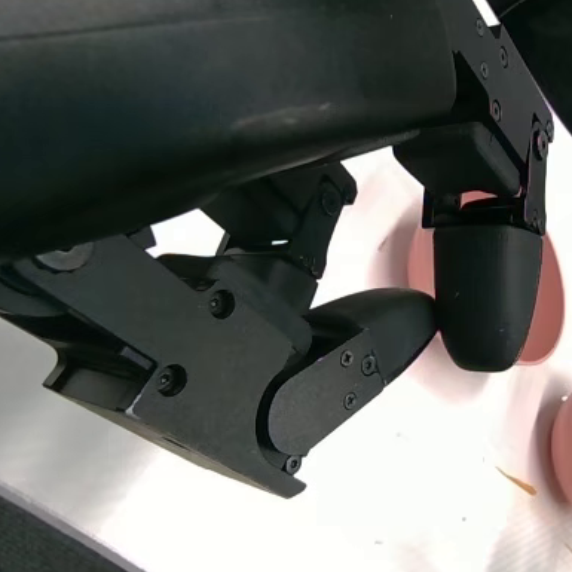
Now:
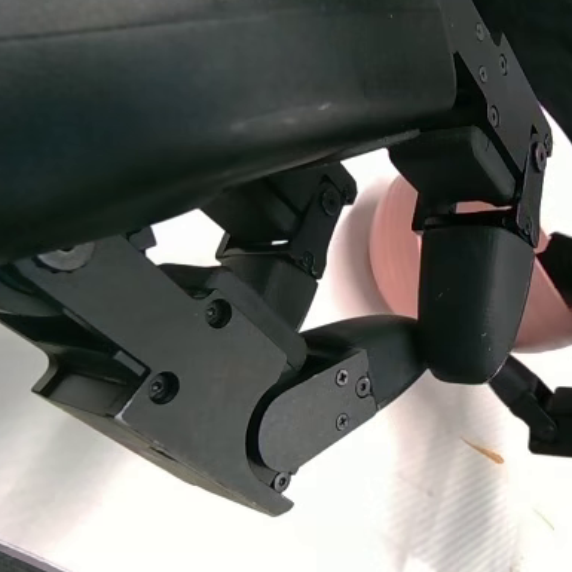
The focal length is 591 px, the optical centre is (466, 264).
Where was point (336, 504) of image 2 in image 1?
[375, 521]
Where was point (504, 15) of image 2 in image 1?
[546, 59]
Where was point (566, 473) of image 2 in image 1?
out of view
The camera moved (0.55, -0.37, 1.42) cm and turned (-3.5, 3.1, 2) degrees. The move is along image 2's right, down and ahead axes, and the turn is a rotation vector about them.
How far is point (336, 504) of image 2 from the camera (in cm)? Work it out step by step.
In image 1: (375, 521)
Lens distortion: small
Corrected for the turn = (375, 521) rotated by (3.5, -3.1, -2) degrees = (353, 485)
Disparity in y = 485 - 504 = -19 px
Pixels from centre = 485 - 264 = 221 px
Depth = (focal length * move down - pixels from centre * move ahead) / disparity = (591 * (-0.37) - 221 * 1.42) / (-19) = (-218.67 - 313.82) / (-19) = -532.49 / (-19) = 28.0 cm
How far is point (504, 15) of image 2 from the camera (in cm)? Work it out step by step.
In image 1: (546, 59)
Lens distortion: small
Corrected for the turn = (546, 59) rotated by (3.5, -3.1, -2) degrees = (507, 17)
Disparity in x = 507 - 504 = 3 px, too small to triangulate
Depth ~ 75.0 cm
